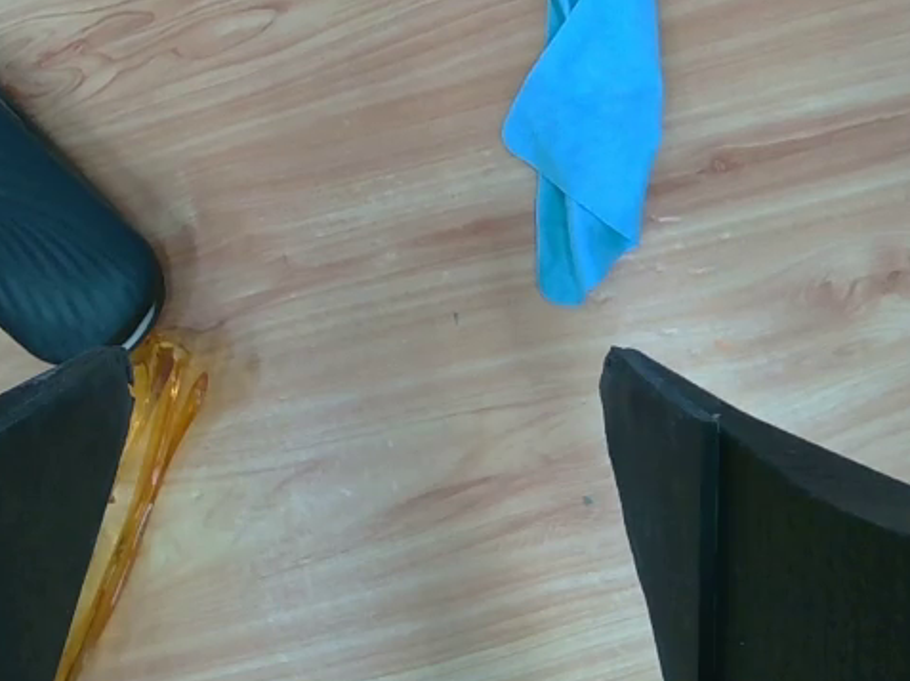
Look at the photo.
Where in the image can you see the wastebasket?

No wastebasket in view, so I can't say.

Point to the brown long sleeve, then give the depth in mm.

I'd need a view that shows the brown long sleeve, and this one doesn't.

